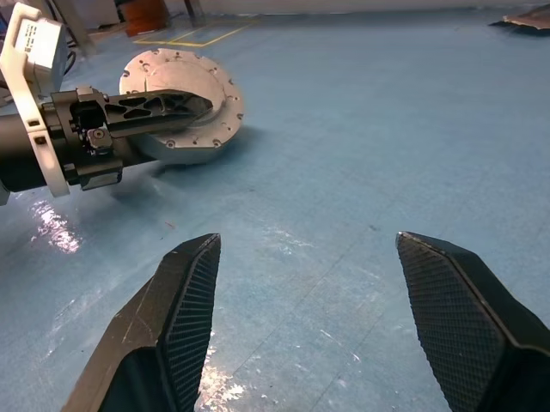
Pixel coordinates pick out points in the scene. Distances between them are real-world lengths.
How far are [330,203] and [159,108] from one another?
0.140m

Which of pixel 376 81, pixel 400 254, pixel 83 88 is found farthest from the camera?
pixel 376 81

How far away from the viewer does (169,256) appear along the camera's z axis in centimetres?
8.1

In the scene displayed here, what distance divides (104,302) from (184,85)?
17.2 centimetres

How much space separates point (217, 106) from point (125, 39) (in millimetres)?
810

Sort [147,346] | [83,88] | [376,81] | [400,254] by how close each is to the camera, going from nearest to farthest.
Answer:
[147,346] → [400,254] → [83,88] → [376,81]

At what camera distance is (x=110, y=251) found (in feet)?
0.822

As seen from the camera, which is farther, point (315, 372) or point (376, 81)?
point (376, 81)

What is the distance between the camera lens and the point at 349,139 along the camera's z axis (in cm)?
29.6

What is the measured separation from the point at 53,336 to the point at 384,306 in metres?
0.194

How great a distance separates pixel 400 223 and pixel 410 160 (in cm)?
7.0

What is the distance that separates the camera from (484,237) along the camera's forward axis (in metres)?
0.188

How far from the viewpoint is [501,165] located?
228 mm

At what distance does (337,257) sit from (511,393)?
13.9cm

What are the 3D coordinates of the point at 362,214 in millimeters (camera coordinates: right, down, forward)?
(60, 5, 222)

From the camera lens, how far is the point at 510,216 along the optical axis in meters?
0.194

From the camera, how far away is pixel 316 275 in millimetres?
192

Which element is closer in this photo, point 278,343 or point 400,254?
point 400,254

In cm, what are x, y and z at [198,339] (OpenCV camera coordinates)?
(-1.6, 3.1, 7.8)

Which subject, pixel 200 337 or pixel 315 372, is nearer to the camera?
pixel 200 337

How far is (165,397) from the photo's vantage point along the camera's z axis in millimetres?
63

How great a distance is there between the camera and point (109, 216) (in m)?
0.284

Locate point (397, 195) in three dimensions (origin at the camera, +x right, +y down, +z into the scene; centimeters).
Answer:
(8.6, -0.8, 22.9)
